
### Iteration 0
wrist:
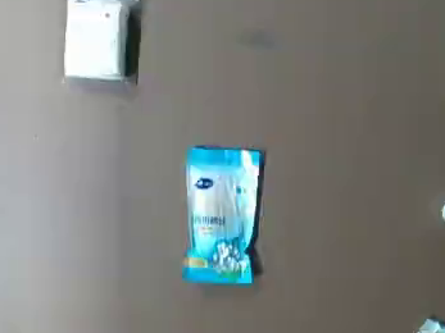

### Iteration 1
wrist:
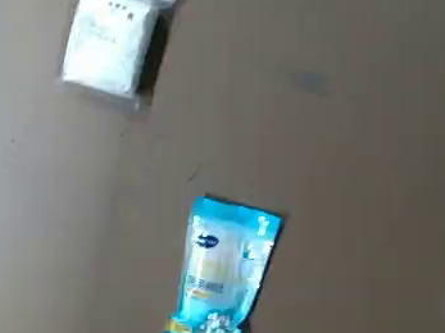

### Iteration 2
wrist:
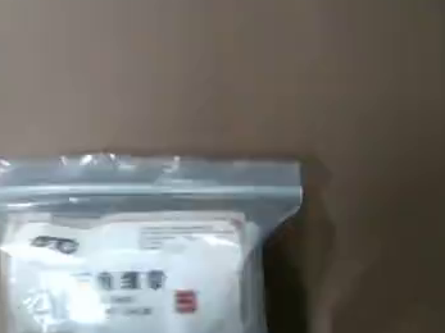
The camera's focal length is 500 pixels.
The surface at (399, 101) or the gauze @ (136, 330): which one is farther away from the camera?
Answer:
Of the surface at (399, 101) and the gauze @ (136, 330), the one farther from the camera is the surface at (399, 101).
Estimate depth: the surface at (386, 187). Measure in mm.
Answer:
The estimated depth of the surface at (386, 187) from the camera is 155 millimetres.
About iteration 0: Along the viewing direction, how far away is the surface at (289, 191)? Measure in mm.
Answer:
The range from the camera to the surface at (289, 191) is 644 millimetres.
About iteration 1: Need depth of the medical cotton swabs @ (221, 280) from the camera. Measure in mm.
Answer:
The distance between the lens and the medical cotton swabs @ (221, 280) is 529 millimetres.
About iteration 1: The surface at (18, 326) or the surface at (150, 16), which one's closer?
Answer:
Comparing the surface at (150, 16) and the surface at (18, 326), the smaller distance from the camera belongs to the surface at (150, 16).
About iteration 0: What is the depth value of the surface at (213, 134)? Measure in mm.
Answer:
As far as I can tell, the surface at (213, 134) is 638 millimetres from the camera.
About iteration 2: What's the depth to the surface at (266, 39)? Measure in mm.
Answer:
The surface at (266, 39) sits 154 millimetres from the camera.
